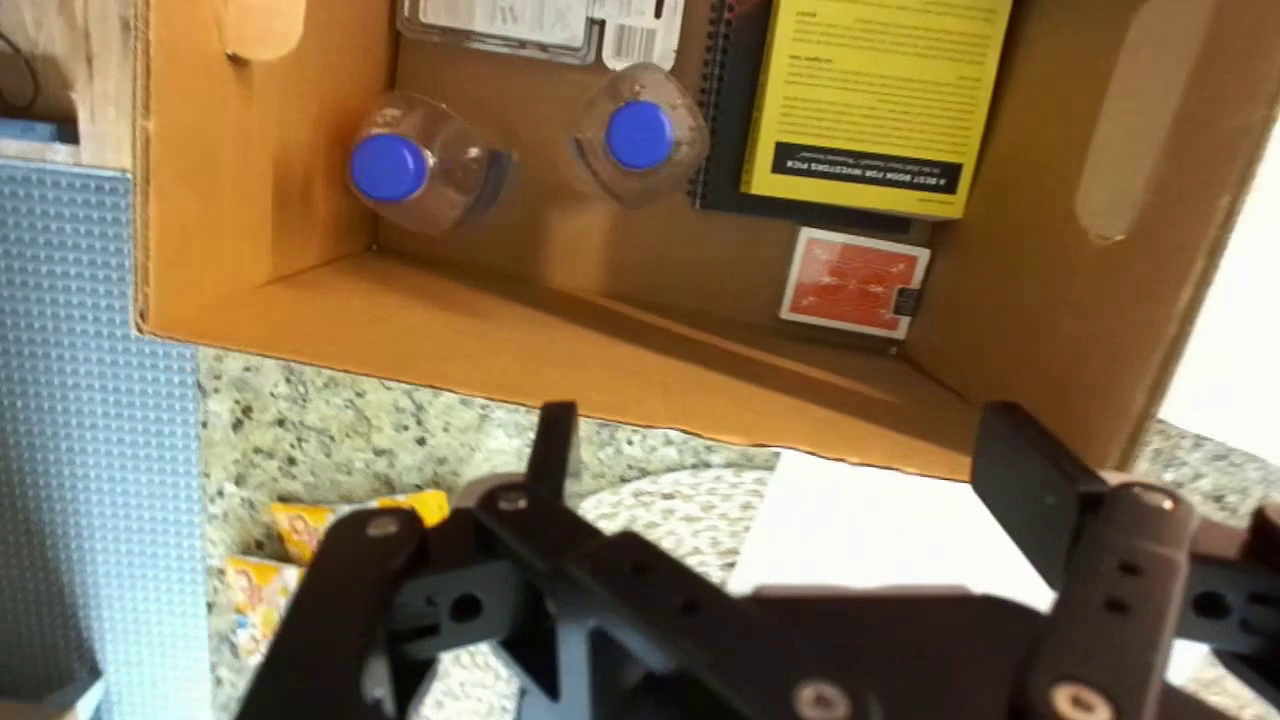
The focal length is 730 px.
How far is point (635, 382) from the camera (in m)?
0.335
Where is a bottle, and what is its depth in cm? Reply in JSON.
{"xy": [445, 170], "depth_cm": 35.9}
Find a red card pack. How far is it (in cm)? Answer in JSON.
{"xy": [855, 283], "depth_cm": 51.4}
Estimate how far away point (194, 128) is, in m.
0.281
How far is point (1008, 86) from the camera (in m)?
0.442
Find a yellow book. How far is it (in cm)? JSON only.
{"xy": [880, 91], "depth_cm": 45.7}
